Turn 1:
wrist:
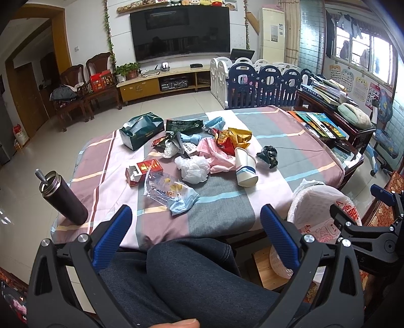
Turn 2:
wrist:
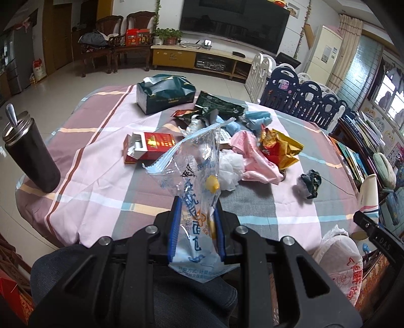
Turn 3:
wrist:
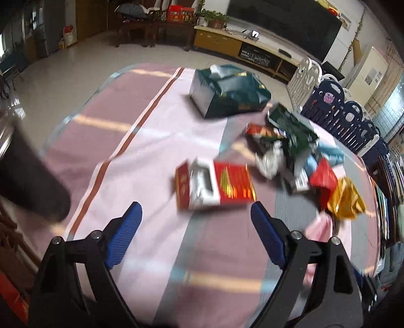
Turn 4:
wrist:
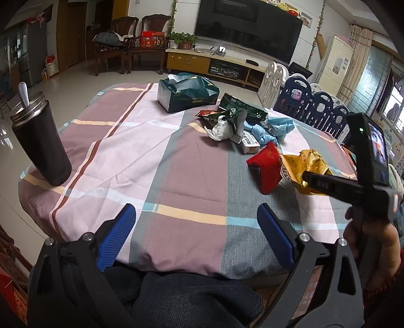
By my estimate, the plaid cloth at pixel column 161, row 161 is 0.266 m from the camera.
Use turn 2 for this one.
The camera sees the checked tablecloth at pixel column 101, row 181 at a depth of 0.225 m.
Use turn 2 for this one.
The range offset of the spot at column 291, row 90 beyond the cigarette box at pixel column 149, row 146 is 1.023 m.
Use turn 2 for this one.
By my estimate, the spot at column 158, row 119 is 0.374 m from the camera.
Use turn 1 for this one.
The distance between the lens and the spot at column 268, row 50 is 1.998 m.
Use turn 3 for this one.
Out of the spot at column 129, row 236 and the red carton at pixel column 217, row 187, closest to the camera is the spot at column 129, row 236.
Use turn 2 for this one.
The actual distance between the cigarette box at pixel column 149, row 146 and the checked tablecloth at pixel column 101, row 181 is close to 0.108 m.
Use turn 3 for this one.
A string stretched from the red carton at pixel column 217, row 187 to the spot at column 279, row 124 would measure 0.229 m.
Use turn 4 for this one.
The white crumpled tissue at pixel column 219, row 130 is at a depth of 0.319 m.
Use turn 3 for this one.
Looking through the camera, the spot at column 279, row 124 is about 0.298 m away.
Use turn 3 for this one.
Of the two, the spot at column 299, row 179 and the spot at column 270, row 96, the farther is the spot at column 270, row 96.
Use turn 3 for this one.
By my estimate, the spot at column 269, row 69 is 1.703 m from the camera.
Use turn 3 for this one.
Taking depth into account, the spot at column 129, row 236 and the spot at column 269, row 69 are 2.350 m apart.
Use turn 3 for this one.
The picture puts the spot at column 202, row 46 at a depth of 1.667 m.
